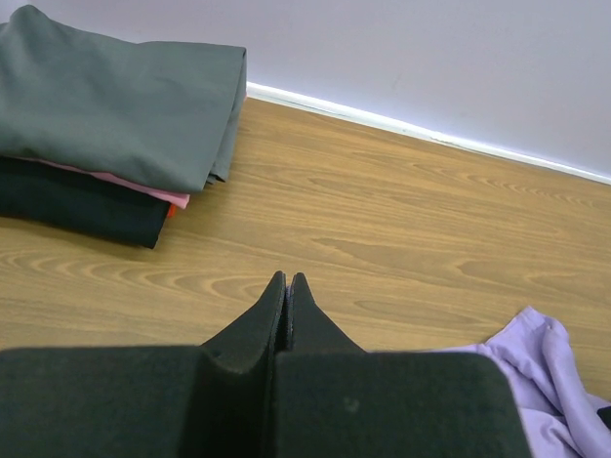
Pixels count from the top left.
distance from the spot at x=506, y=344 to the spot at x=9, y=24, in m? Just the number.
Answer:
0.619
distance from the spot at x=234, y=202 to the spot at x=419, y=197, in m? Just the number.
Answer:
0.257
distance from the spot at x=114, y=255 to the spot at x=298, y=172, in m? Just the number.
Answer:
0.242
